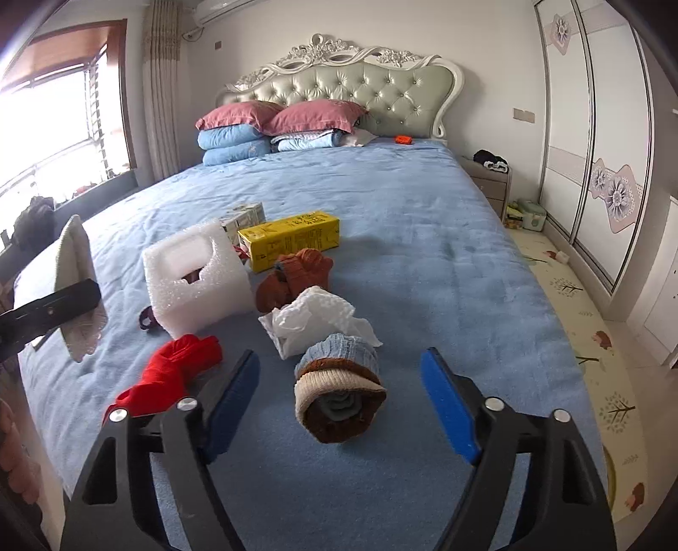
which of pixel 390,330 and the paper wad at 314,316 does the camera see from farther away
pixel 390,330

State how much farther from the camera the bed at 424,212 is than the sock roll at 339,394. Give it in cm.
31.2 cm

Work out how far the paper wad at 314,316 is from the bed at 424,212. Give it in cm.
35.3 cm

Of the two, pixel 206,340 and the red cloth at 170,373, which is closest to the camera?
the red cloth at 170,373

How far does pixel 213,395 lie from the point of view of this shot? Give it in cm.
7.3 cm

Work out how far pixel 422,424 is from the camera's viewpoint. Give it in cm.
13.6 cm

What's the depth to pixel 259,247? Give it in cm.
27.2 cm

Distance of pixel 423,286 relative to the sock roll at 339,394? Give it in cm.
16.8 cm

